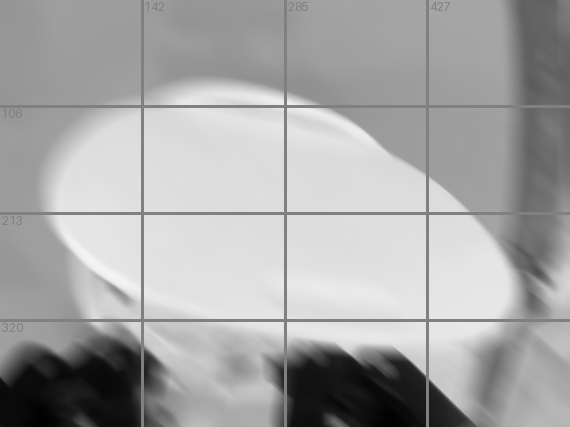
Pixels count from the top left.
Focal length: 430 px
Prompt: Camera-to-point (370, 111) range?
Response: 11.9 in

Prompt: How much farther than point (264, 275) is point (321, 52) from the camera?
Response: 8.3 in

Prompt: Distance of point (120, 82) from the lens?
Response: 10.4 in

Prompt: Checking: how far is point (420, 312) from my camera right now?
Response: 2.9 in

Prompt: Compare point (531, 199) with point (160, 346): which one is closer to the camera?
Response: Point (160, 346)

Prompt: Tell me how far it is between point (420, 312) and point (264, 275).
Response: 1.1 in

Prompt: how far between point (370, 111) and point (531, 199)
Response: 52.1 in

